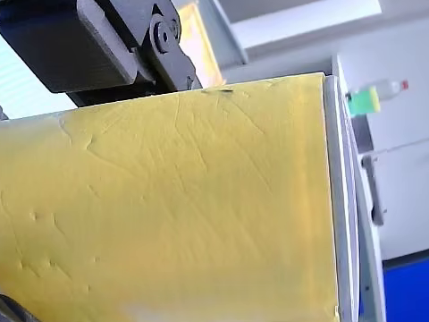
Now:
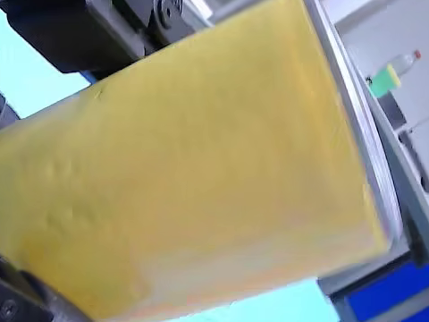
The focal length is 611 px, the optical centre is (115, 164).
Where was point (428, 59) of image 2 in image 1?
[413, 92]
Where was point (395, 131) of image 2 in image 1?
[359, 154]
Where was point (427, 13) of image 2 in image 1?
out of view
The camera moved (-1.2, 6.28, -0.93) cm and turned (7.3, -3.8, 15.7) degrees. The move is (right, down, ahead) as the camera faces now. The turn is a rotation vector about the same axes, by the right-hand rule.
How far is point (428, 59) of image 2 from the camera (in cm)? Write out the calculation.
Same point in image 1: (413, 92)
Lens distortion: too large to triangulate
Depth ~ 222.3 cm
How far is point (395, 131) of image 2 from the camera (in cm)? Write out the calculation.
Same point in image 1: (359, 154)
Lens distortion: too large to triangulate
Depth ~ 163.5 cm
